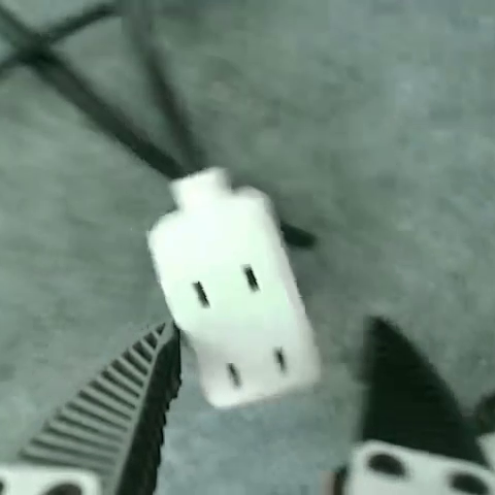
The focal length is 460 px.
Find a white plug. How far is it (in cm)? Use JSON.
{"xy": [221, 260], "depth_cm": 10.8}
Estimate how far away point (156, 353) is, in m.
0.106
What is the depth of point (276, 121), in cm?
12.7
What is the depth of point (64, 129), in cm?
11.7
